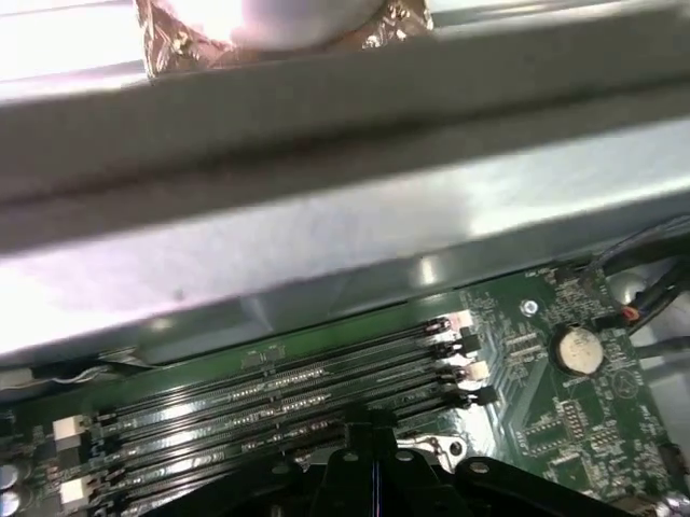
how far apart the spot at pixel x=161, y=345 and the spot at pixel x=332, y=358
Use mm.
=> 67 millimeters
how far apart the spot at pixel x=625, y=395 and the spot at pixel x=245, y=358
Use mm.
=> 170 millimeters
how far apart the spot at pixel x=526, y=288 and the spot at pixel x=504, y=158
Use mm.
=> 176 millimeters
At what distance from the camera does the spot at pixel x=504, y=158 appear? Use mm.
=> 37 millimeters
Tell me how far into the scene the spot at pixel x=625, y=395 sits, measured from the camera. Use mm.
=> 190 millimeters
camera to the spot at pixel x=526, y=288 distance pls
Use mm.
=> 197 millimeters
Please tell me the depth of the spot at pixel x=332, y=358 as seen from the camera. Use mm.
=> 178 millimeters
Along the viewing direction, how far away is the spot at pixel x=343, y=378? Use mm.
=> 176 millimeters
